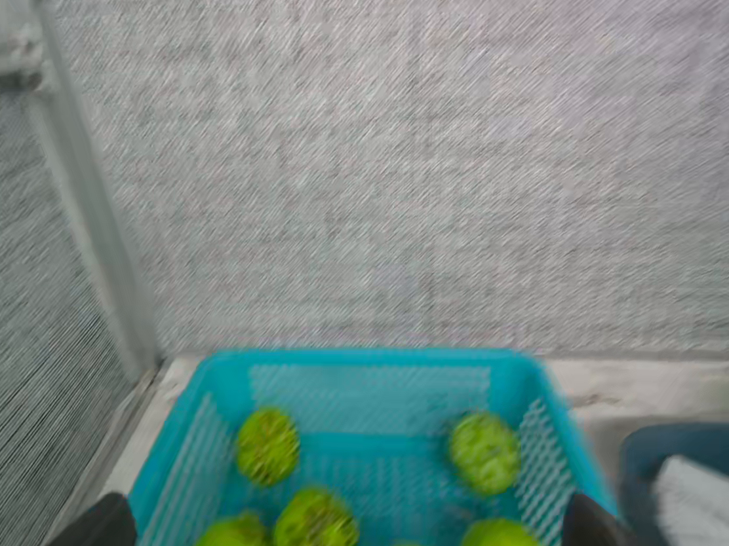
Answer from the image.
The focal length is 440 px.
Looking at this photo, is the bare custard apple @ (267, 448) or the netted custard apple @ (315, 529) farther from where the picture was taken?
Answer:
The bare custard apple is further.
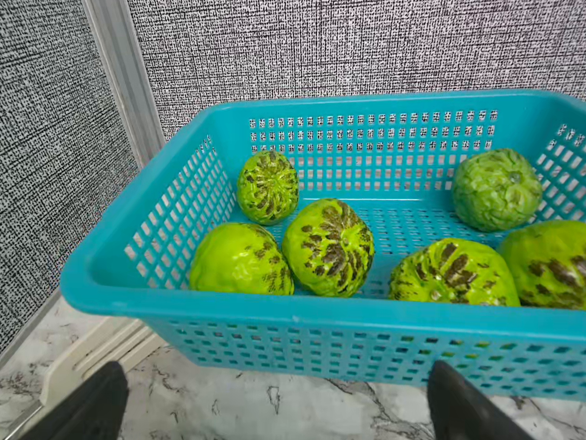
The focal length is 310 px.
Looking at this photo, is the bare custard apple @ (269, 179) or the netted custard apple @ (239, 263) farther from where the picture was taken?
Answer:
The bare custard apple is further.
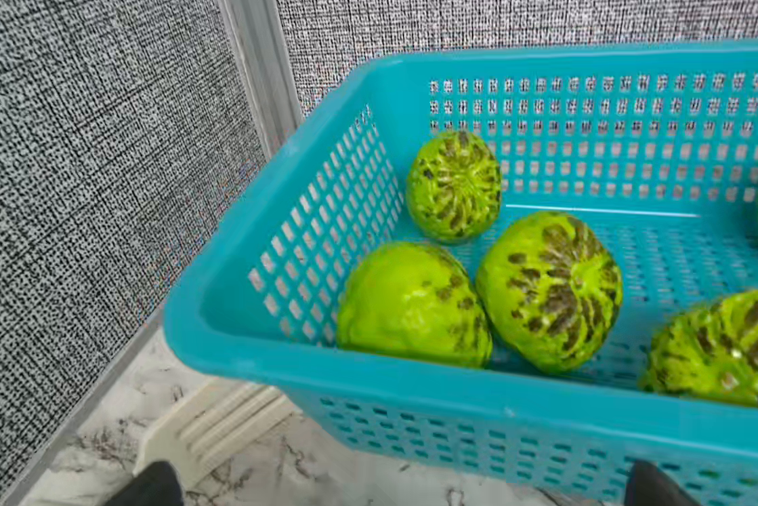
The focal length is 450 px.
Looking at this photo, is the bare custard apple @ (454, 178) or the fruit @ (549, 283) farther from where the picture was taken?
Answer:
The bare custard apple is further.
